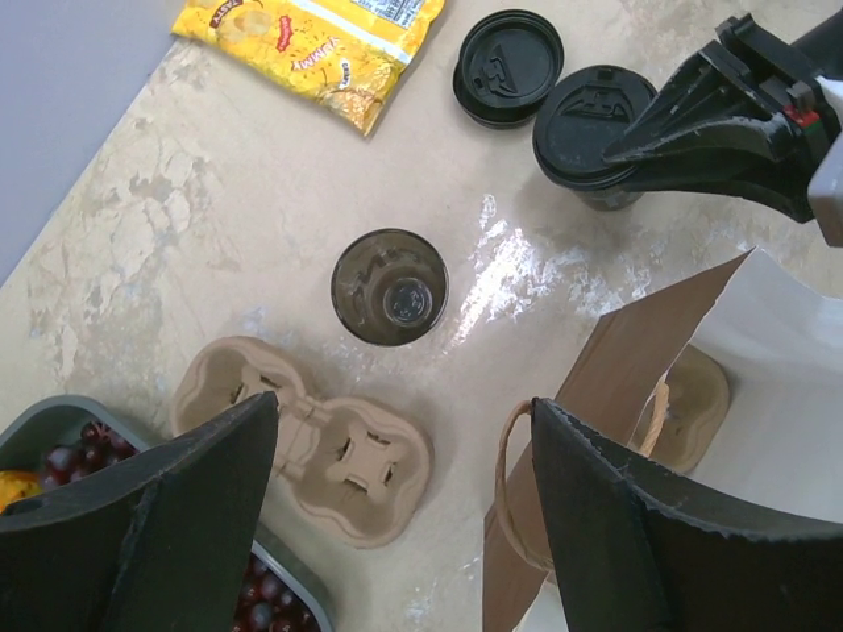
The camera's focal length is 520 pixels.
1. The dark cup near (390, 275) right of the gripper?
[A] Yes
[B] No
B
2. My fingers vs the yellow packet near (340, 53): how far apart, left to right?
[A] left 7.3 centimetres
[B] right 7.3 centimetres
A
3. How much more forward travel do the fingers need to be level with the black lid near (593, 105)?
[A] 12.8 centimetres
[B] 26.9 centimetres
B
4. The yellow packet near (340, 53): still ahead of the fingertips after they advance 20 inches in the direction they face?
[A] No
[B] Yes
A
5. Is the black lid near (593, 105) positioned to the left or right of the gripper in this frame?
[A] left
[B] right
B
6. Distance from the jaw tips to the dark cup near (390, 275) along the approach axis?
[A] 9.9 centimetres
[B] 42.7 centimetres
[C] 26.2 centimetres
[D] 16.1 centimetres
C
